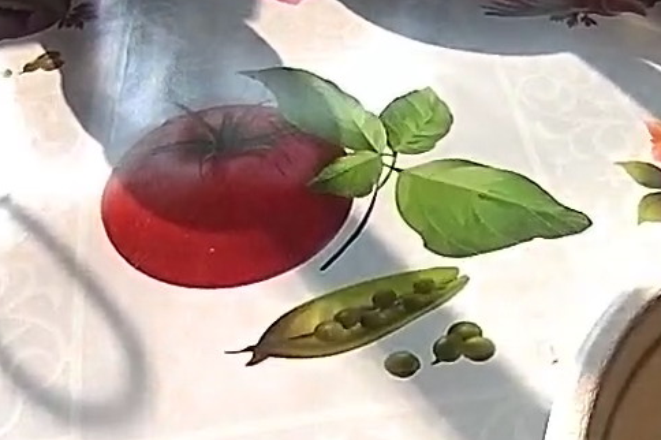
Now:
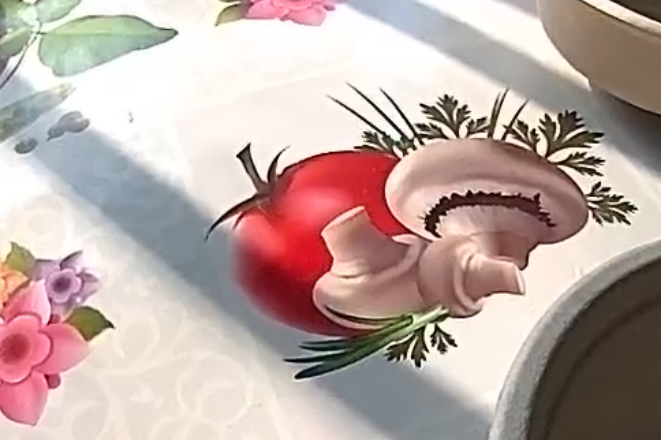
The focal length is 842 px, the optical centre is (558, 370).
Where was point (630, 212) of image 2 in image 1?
out of view
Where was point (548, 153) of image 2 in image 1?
out of view
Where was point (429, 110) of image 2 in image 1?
out of view
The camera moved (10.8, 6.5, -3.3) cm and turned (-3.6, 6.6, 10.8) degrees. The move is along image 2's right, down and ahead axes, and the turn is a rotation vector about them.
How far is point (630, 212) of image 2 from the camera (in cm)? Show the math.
Same point in image 1: out of view, so can't triangulate
Depth by eye ~ 24.6 cm
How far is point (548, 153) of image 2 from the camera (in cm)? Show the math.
Same point in image 1: out of view, so can't triangulate
Depth by eye ~ 25.3 cm
